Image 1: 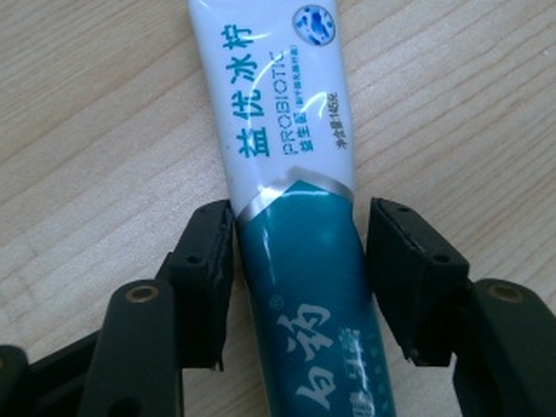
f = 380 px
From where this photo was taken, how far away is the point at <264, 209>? Around 0.097 m.
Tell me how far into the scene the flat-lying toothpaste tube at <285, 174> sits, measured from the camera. Around 0.098 m.
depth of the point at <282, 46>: Around 0.103 m.
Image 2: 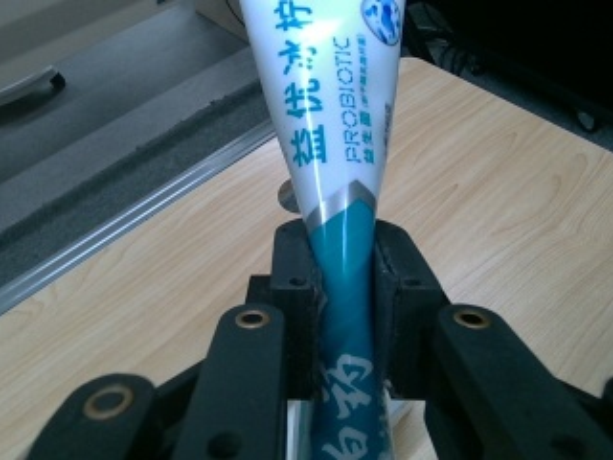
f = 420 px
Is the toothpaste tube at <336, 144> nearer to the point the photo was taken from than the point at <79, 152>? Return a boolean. True
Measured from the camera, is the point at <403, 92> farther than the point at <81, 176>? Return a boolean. False
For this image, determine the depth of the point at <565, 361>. Around 0.302 m.
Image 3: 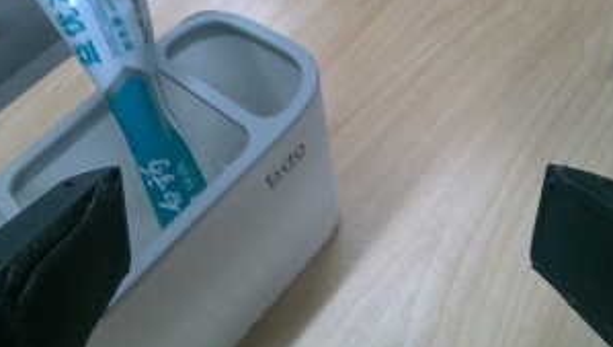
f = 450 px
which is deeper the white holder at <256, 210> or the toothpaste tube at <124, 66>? The white holder.
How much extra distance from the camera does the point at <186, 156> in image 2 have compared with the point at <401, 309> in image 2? Around 1.286 m.
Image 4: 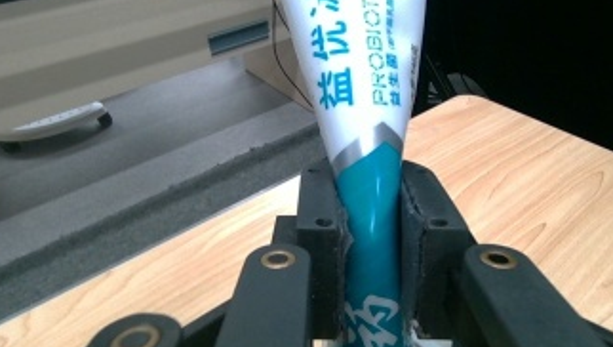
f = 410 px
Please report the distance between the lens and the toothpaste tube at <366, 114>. Around 0.090 m.
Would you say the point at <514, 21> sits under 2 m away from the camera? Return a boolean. True
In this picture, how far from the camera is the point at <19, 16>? Around 1.012 m.
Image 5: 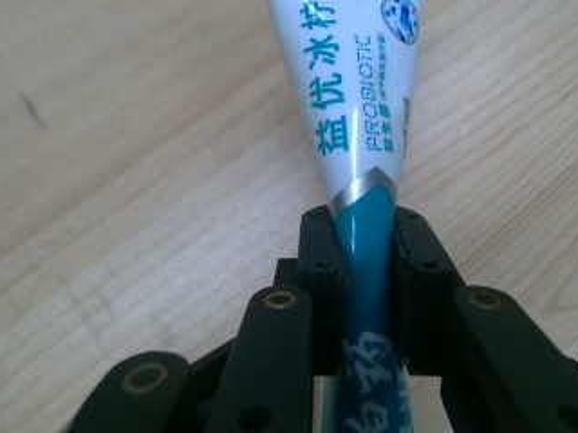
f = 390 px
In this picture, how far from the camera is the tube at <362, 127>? Around 0.083 m.
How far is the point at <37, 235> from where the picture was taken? Around 0.151 m.
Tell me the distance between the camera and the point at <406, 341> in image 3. Around 0.216 m.
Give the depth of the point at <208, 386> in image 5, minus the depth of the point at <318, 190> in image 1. -0.031 m.
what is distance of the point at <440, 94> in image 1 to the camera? Around 0.119 m.
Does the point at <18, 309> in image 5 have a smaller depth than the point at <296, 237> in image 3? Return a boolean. True
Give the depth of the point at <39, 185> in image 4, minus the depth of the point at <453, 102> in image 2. 0.998 m.
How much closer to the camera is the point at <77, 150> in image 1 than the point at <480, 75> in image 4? 1.335 m.
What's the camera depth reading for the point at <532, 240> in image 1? Around 0.117 m.
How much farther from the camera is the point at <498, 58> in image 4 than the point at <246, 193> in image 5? 1.209 m.
